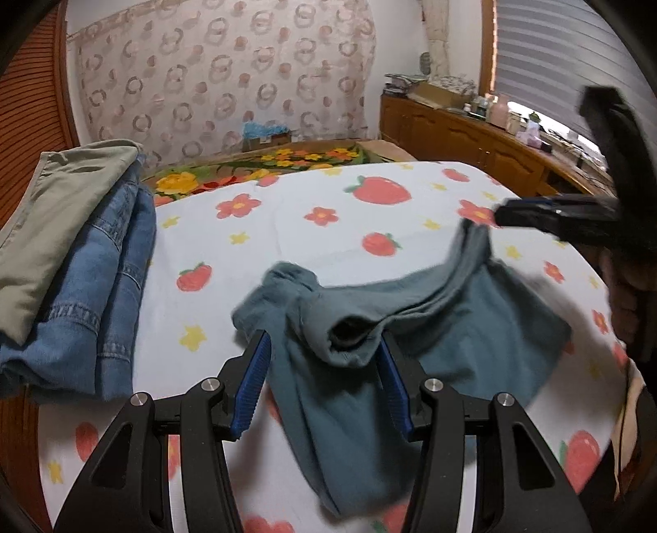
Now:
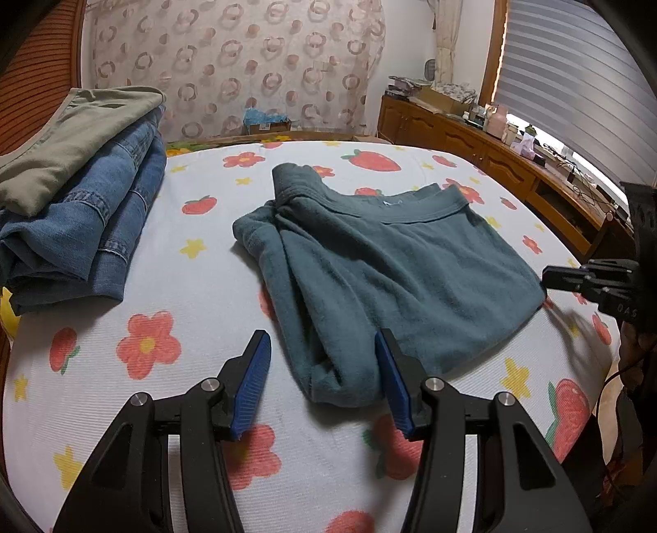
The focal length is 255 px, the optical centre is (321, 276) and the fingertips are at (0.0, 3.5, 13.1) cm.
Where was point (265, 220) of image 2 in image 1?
[265, 302]
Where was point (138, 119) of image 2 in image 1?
[112, 187]
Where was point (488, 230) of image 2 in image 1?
[509, 279]
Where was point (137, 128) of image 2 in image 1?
[113, 197]
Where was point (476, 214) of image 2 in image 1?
[497, 263]
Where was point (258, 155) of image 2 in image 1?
[253, 197]
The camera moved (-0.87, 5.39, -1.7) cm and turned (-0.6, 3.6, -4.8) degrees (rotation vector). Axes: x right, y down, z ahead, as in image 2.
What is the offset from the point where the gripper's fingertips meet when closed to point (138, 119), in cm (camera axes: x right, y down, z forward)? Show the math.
Match in image 1: (112, 187)
Lens distortion: too large to triangulate
Estimated depth: about 16.3 cm
Right of the camera: about -17.7 cm
Down from the camera: about -15.2 cm
From the fingertips = (right, down, depth) - fingertips = (-17.7, -15.2, 16.3) - (0.0, 3.5, 13.1) = (-17.7, -18.7, 3.2) cm
Is that point where the fingertips would close? no
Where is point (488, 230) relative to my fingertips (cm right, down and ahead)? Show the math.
Match in image 1: (509, 279)
Lens distortion: too large to triangulate
Estimated depth: about 19.0 cm
Right of the camera: about 14.9 cm
Down from the camera: about -4.1 cm
From the fingertips = (right, down, depth) - fingertips = (14.9, -4.1, 19.0) - (0.0, 3.5, 13.1) = (14.9, -7.6, 5.9) cm
Is that point where the fingertips would close? no
